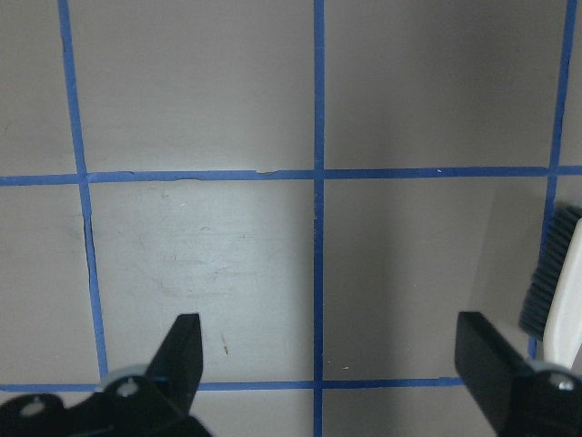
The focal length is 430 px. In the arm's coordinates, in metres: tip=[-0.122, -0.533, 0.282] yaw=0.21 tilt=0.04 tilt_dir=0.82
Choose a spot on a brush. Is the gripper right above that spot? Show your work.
Brush: pixel (550, 318)
Spot straight below the gripper: (307, 204)
Error right in the image ~ 0.237 m
Error up in the image ~ -0.111 m
Image right, in the arm's axes = (cos(yaw), sin(yaw)) = (cos(0.21), sin(0.21)) = (0.978, 0.208)
Image up, in the arm's axes = (-sin(yaw), cos(yaw)) = (-0.208, 0.978)
Move = error right * image right + error up * image up = 0.237 * (0.978, 0.208) + (-0.111) * (-0.208, 0.978) = (0.255, -0.059) m
New position = tip + move = (-0.122, -0.533) + (0.255, -0.059) = (0.133, -0.592) m
Distance to move = sqrt(0.255**2 + (-0.059)**2) = 0.262 m
Lined up (within 0.02 m)? 0.262 >= 0.02, so no
